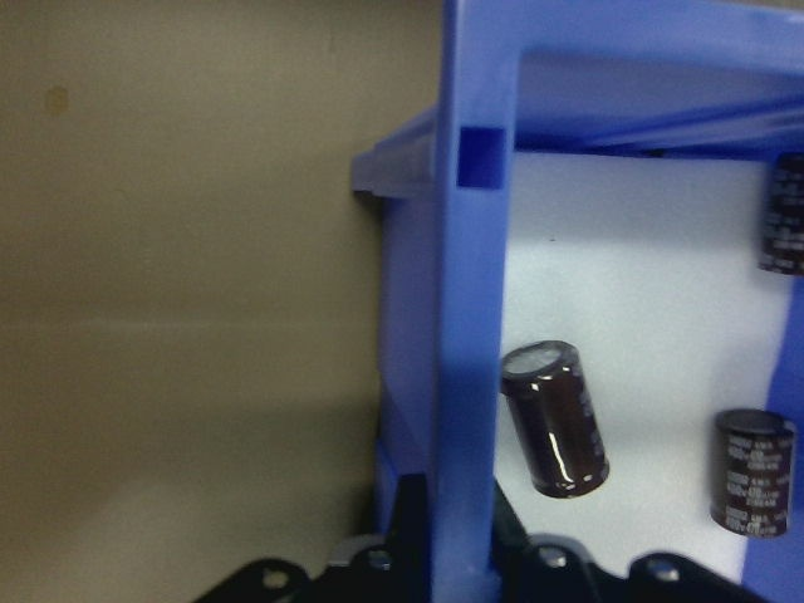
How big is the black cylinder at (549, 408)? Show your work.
True size: about 6.0 cm
Edges: (532, 345), (573, 497)
Apparent size = sqrt((573 - 532)^2 + (497 - 345)^2) = 157 px
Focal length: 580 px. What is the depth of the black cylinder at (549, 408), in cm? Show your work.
Depth = focal length * true size / apparent size = 580 * 6.0 / 157 = 22.2 cm
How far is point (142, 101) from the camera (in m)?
0.210
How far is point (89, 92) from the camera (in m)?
0.206
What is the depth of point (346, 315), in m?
0.239
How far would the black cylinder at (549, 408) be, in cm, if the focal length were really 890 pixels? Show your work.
Depth = focal length * true size / apparent size = 890 * 6.0 / 157 = 34.0 cm
